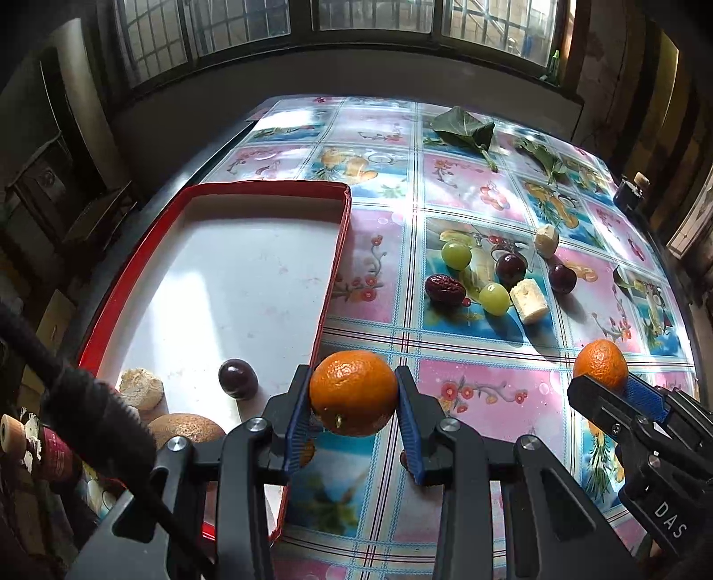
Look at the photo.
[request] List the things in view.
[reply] Gripper, orange fruits, tray, grapes, pale chunks, leaves, table, windows
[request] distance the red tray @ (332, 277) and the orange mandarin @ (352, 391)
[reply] 101 millimetres
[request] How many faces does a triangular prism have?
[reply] A triangular prism has five faces.
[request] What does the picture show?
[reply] A black gripper holds an orange fruit over a table with a colourful patterned covering, next to a red-rimmed white tray and some scattered small fruits.
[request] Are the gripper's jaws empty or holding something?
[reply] Holding something
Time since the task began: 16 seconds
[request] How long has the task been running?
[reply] 16 seconds
